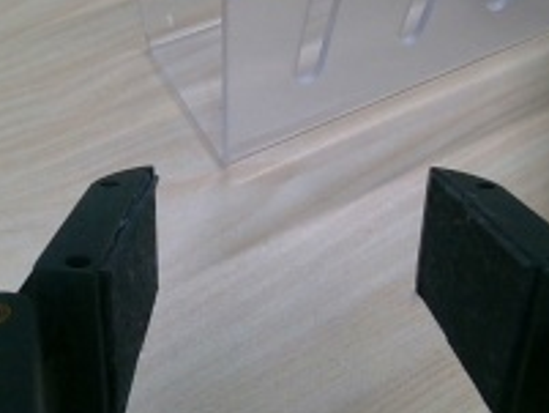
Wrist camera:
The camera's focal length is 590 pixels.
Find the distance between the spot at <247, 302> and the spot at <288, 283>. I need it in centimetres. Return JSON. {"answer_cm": 1.4}
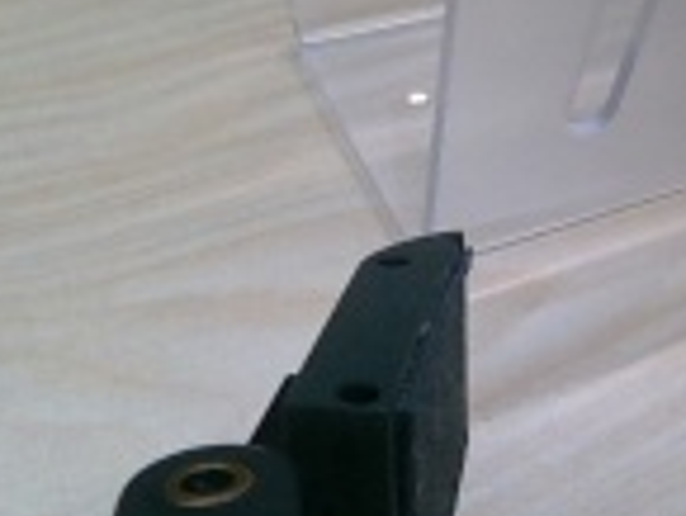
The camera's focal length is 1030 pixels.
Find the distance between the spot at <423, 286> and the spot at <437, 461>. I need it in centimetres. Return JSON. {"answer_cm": 1.8}
